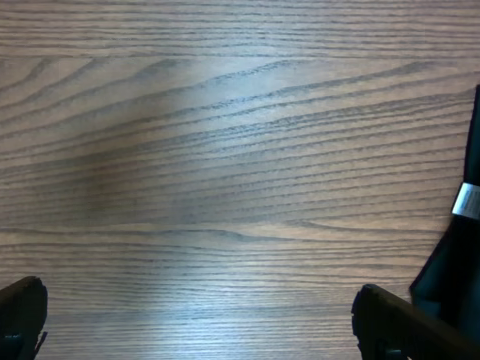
Is the white label @ (468,208) still farther away than 40 centimeters along the line the tool tip is pointing? Answer yes or no. -> No
Left of the end effector or right of it, where's the white label @ (468,208)? -> Confirmed: right.
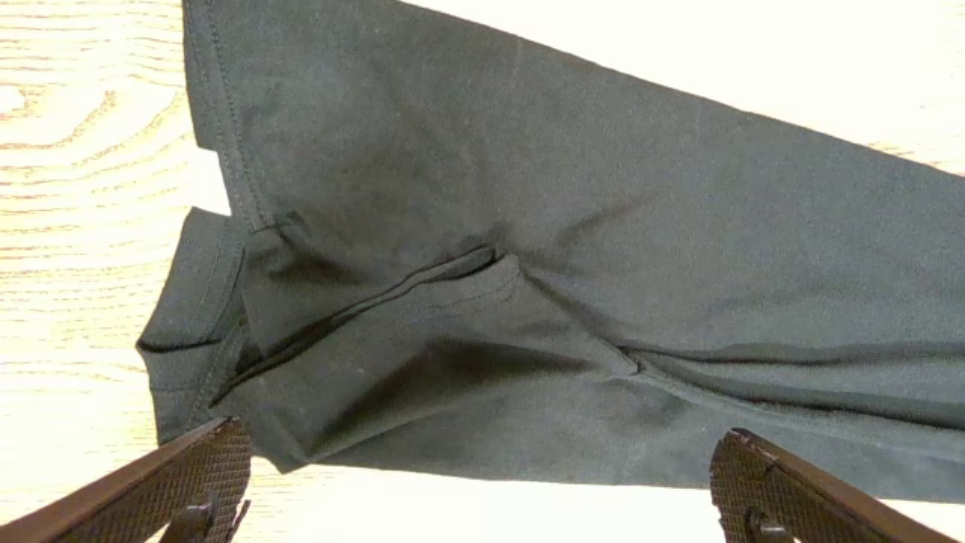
Is the black T-shirt @ (551,269) still farther away than 36 centimeters along the line the tool tip is pointing? Answer yes or no. -> No
Left of the end effector or right of it, where's the black T-shirt @ (551,269)? -> Confirmed: right.
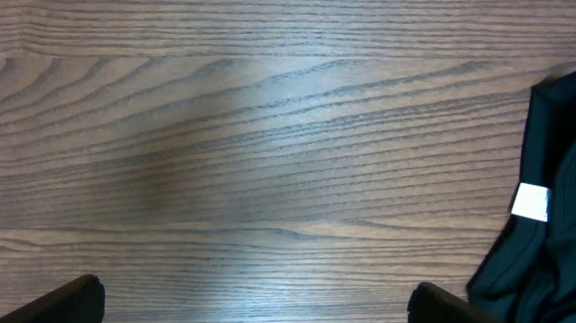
Is the white label @ (532,194) still farther away than 10 centimeters along the line the tool tip is pointing? Answer yes or no. -> Yes
Left of the end effector or right of it, where's the white label @ (532,194)? -> Confirmed: right.
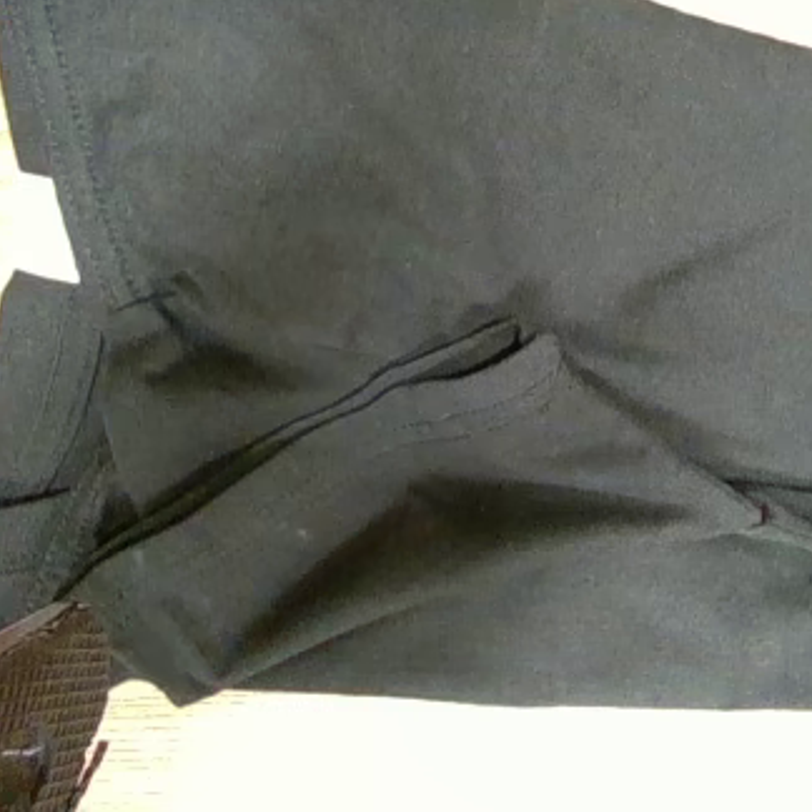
Is the black T-shirt @ (630,349) still farther away than 7 centimeters along the line the tool tip is pointing? Answer yes or no. -> Yes
Left of the end effector or right of it, where's the black T-shirt @ (630,349)? -> Confirmed: right.
